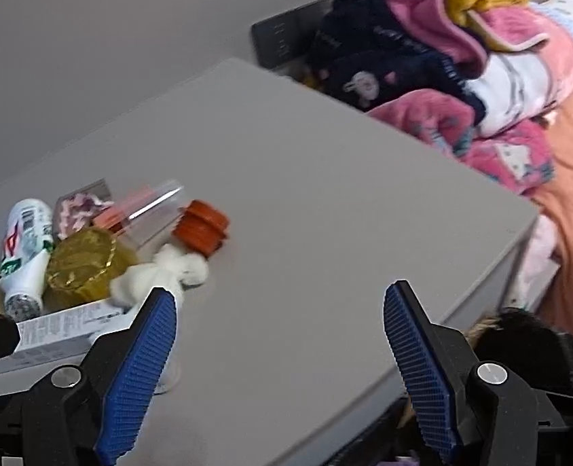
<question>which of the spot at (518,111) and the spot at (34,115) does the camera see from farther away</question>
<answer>The spot at (518,111).</answer>
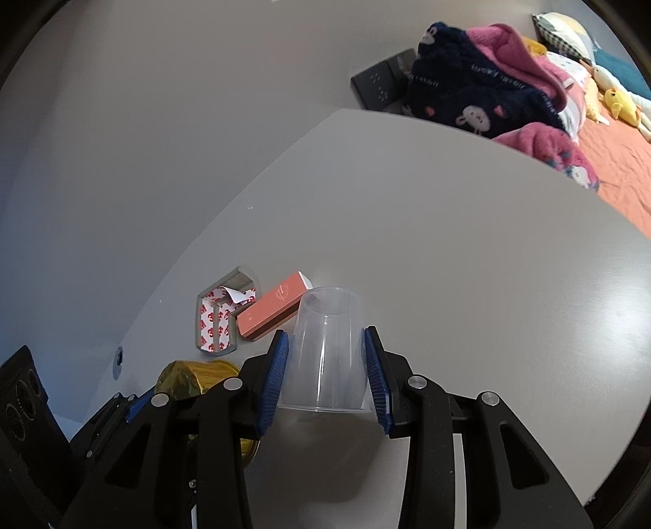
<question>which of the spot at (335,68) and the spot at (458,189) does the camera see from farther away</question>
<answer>The spot at (335,68).</answer>
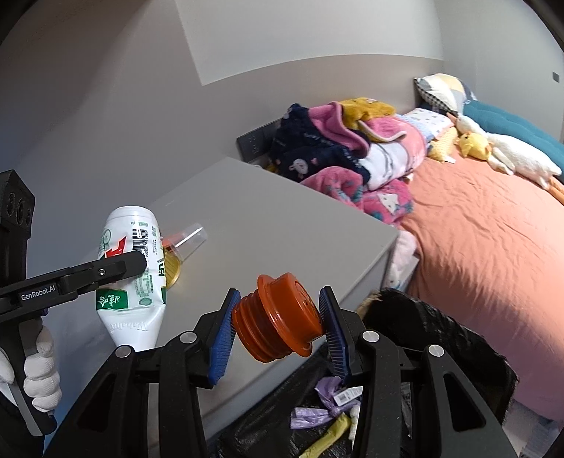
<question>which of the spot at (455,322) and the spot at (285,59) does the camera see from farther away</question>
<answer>The spot at (285,59).</answer>
